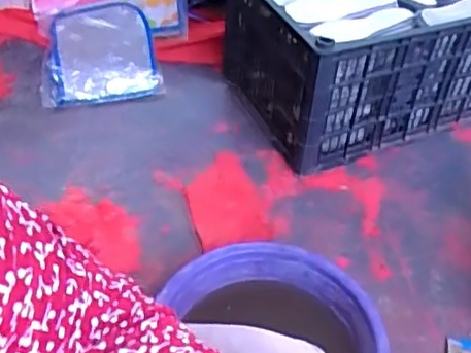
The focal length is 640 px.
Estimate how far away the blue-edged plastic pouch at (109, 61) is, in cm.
138.3
